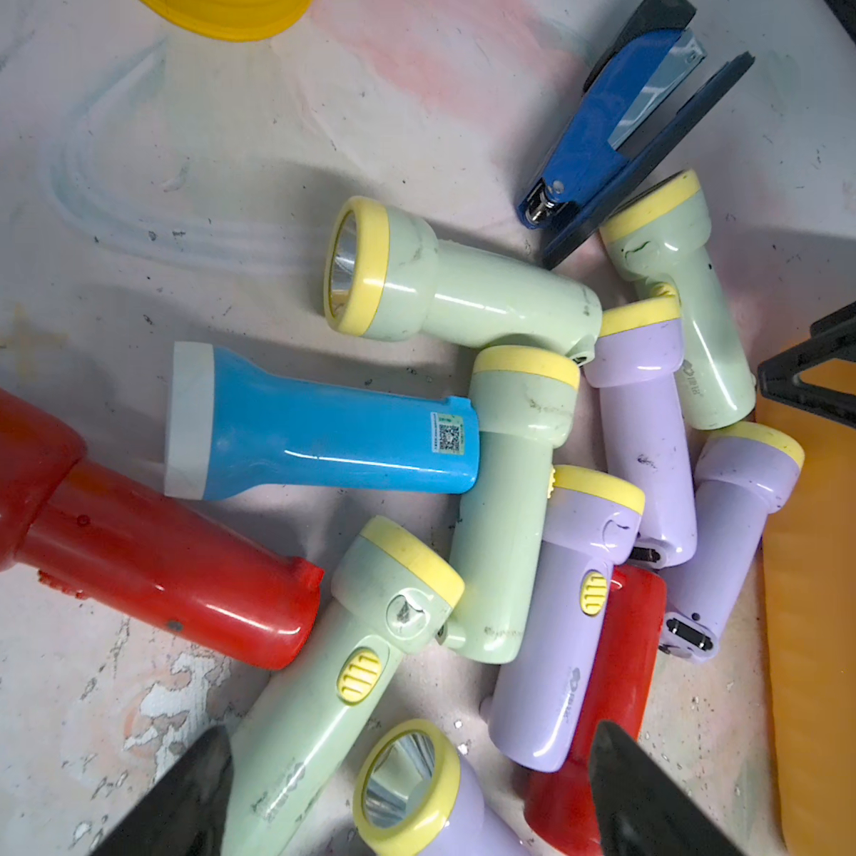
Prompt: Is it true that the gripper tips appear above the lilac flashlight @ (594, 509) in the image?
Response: No.

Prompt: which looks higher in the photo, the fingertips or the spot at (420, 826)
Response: The fingertips.

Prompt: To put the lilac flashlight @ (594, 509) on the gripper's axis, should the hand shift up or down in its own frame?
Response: Down.

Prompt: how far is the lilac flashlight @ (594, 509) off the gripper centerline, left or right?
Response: Right by 7.9 centimetres.

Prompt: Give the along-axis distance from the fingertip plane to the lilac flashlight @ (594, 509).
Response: 11.0 centimetres.

